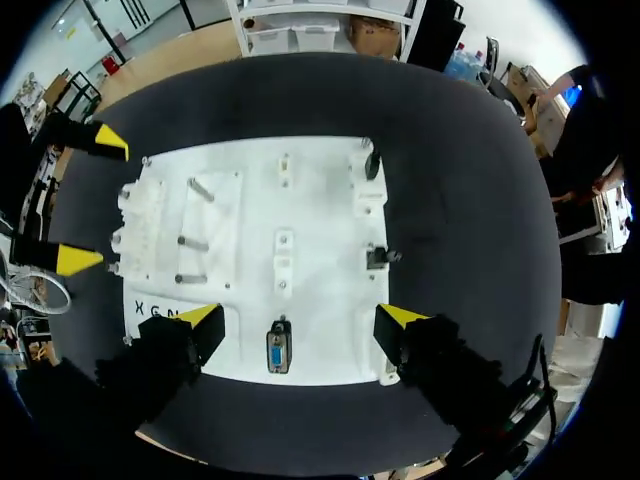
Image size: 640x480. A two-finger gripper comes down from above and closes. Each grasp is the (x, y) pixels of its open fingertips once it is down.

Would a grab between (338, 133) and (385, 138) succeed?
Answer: No

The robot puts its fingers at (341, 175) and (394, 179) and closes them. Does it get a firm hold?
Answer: Yes

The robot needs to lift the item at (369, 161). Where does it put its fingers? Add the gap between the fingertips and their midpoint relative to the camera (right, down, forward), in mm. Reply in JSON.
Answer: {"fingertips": [[342, 175], [394, 177]], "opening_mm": 49, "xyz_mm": [54, -51, 178]}

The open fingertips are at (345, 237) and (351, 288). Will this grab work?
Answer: No

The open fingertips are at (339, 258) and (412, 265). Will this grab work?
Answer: Yes

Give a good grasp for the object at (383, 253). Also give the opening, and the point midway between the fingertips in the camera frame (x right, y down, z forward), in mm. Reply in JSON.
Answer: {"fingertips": [[376, 237], [379, 281]], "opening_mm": 39, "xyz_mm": [61, 22, 177]}

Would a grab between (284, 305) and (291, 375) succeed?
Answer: Yes

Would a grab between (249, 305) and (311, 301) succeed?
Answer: No

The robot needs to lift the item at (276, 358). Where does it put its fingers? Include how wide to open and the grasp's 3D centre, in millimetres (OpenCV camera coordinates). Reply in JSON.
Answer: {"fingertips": [[259, 340], [305, 341]], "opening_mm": 37, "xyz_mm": [-21, 88, 156]}

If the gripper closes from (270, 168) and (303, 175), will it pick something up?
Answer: Yes

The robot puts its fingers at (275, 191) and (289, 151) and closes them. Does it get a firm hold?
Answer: Yes

